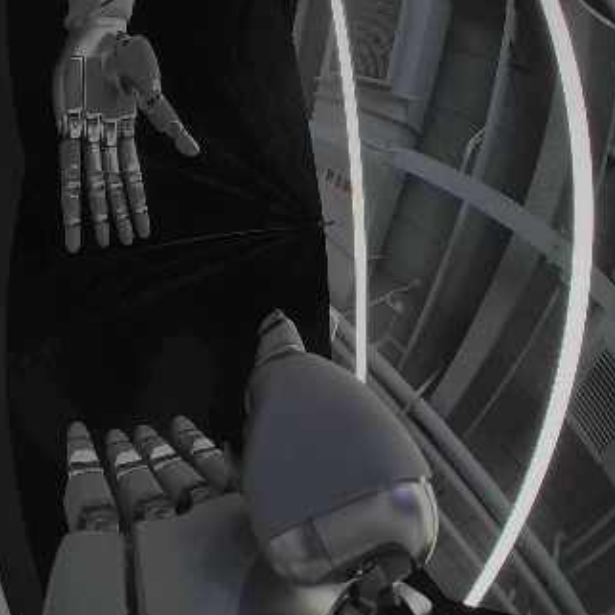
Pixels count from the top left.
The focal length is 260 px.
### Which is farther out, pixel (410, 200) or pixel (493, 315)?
Pixel (410, 200) is further.

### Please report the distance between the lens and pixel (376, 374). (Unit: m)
Estimated at 2.57 metres.

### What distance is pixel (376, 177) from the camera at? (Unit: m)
The camera is 2.32 metres from pixel (376, 177).

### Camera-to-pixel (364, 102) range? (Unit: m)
Maybe 2.29 metres.

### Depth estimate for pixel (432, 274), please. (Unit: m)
Looks like 2.56 metres.

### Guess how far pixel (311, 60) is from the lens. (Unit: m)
I'd say 2.44 metres.

